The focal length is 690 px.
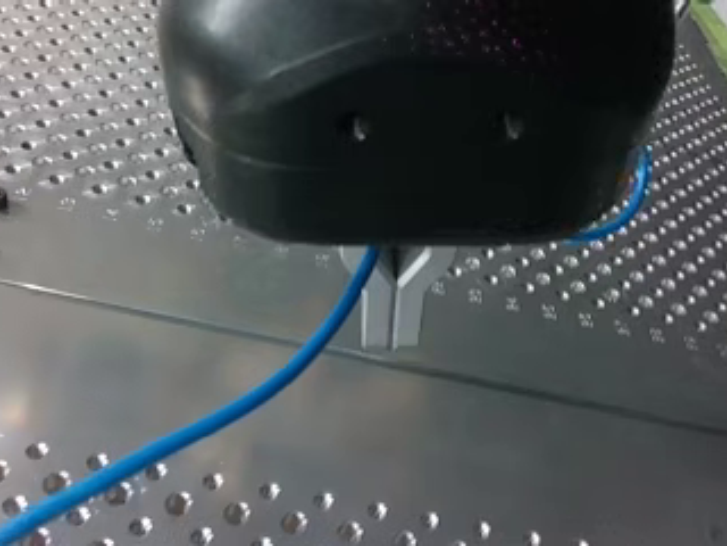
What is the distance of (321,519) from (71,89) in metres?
0.27

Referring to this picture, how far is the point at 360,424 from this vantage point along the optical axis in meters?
0.27

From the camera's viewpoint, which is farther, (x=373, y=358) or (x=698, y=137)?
(x=698, y=137)

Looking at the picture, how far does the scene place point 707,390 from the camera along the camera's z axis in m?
0.34

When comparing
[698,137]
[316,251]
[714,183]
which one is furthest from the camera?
[698,137]

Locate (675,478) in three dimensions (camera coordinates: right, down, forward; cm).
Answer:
(13.3, 8.8, 29.8)

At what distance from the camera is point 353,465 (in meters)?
0.26

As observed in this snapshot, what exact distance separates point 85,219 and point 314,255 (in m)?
0.11

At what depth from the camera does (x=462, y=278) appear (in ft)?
1.17

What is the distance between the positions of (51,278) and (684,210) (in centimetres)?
39.1

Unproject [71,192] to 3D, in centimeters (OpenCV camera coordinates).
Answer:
(-13.7, -3.8, 32.1)

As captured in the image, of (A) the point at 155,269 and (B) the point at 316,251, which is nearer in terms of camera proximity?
(A) the point at 155,269

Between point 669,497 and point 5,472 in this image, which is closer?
point 5,472

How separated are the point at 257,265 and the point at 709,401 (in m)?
0.23

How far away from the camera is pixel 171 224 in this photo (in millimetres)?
325

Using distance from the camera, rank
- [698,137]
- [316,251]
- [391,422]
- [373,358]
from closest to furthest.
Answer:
1. [391,422]
2. [373,358]
3. [316,251]
4. [698,137]

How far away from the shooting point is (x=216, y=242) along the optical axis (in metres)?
0.33

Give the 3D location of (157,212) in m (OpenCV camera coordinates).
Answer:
(-0.098, -0.029, 0.327)

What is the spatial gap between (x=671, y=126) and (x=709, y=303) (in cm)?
21.1

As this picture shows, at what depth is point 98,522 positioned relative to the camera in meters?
0.22

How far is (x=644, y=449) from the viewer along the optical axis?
0.30m

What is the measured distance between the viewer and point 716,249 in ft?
1.45

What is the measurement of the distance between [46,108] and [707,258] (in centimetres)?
39.0
